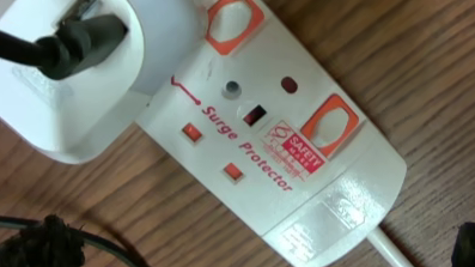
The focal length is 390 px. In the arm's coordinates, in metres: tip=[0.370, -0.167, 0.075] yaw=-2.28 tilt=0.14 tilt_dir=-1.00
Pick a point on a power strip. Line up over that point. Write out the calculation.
Power strip: pixel (253, 117)
Where the gripper would land: (261, 147)
Gap right in the image ≈ -0.003 m
Gap up in the image ≈ 0.012 m
Image right, in the arm's axes = (cos(yaw), sin(yaw)) = (cos(-2.28), sin(-2.28)) = (-0.651, -0.759)
Image up, in the arm's axes = (-sin(yaw), cos(yaw)) = (0.759, -0.651)
Move = gap right × image right + gap up × image up = -0.003 × (-0.651, -0.759) + 0.012 × (0.759, -0.651) = (0.011, -0.006) m
Target = tip + move = (0.370, -0.167) + (0.011, -0.006) = (0.381, -0.173) m
Distance to move = √(0.011² + (-0.006)²) = 0.013 m
Lined up before moving (within 0.02 m)? 0.013 < 0.02, so yes
